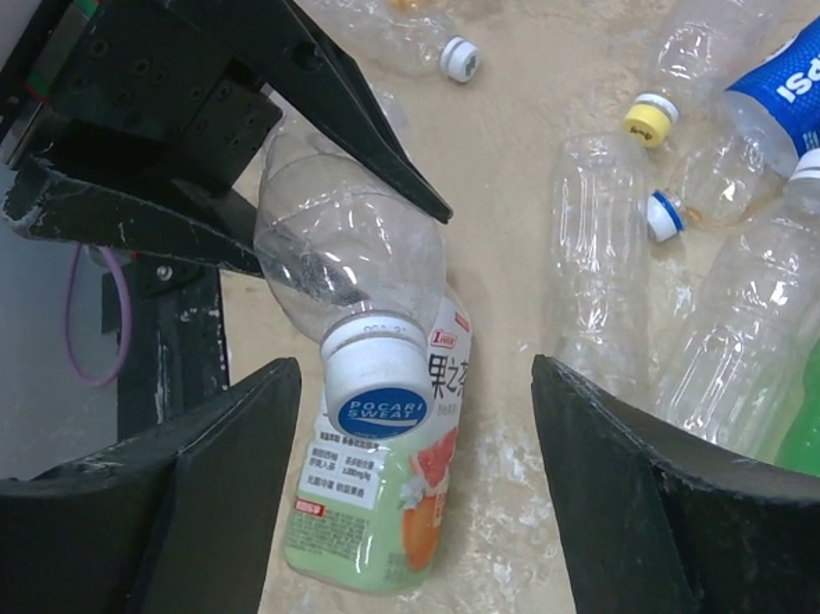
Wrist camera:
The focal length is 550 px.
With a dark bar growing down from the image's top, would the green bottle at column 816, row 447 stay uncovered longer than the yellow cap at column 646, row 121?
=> yes
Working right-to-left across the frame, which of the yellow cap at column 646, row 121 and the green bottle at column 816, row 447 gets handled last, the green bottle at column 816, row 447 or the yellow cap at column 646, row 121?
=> the yellow cap
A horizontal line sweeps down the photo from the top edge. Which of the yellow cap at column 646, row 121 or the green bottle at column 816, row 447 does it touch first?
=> the yellow cap
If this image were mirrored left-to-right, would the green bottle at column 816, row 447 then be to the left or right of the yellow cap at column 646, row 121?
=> left
